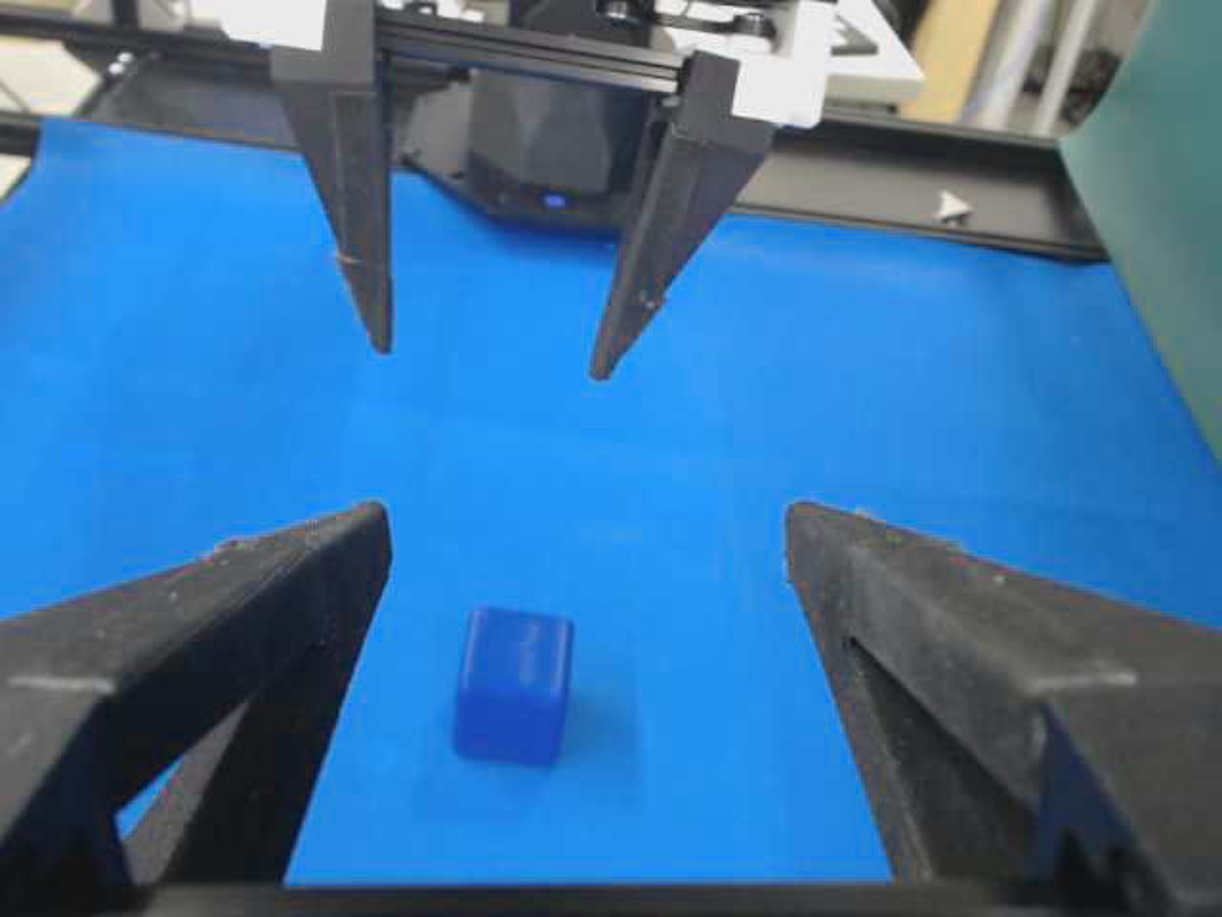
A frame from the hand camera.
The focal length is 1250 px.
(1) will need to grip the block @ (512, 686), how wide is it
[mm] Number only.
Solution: 37
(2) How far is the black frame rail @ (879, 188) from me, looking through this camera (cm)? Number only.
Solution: 82.4
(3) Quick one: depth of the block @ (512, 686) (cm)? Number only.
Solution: 42.2
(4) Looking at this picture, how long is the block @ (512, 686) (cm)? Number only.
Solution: 5.4
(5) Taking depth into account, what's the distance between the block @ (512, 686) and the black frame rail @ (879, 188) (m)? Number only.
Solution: 0.526
